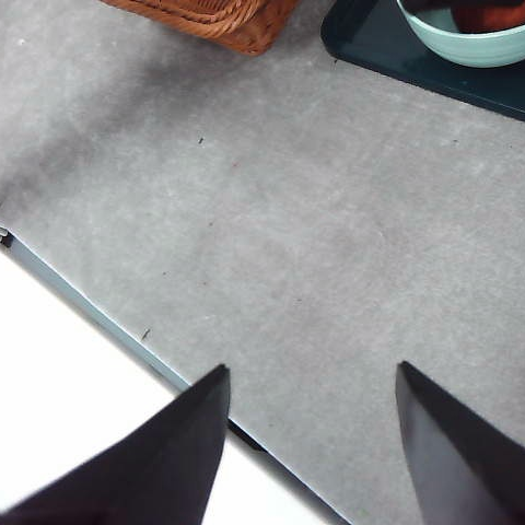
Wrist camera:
### Are the jaws located right of the teal bowl seen at (500, 48) in this frame? (Y/N)
N

### Measured against the wicker basket seen at (247, 26), does the teal bowl seen at (500, 48) sit left or right in the frame?
right

